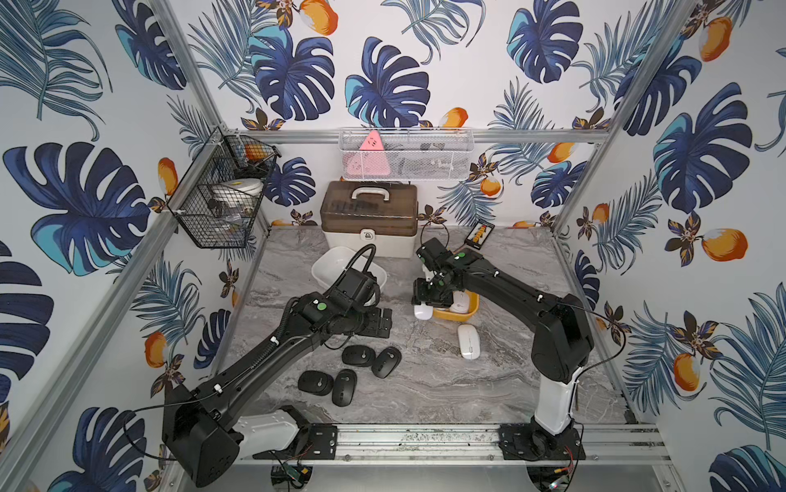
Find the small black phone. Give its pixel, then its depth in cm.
(480, 233), 119.9 cm
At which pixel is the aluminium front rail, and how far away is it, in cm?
(357, 443), 77.2 cm
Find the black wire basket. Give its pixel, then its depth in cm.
(217, 206), 95.7 cm
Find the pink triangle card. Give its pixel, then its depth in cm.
(370, 160), 88.5 cm
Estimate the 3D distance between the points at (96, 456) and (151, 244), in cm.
40.3
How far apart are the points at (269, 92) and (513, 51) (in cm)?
66.4
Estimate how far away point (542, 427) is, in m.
0.65
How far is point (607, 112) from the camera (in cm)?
90.4
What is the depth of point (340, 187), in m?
1.07
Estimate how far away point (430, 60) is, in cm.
80.5
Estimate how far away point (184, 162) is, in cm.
78.3
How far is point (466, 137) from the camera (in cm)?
93.6
